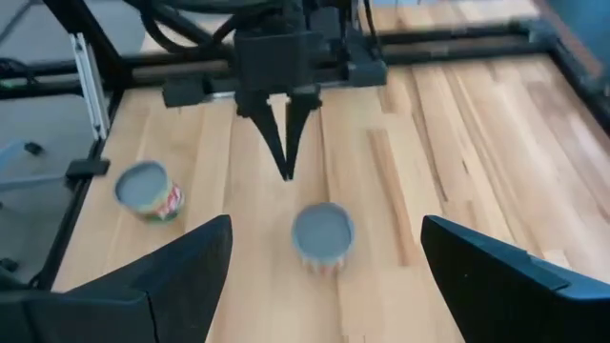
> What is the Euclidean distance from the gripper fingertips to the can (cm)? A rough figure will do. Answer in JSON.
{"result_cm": 22}
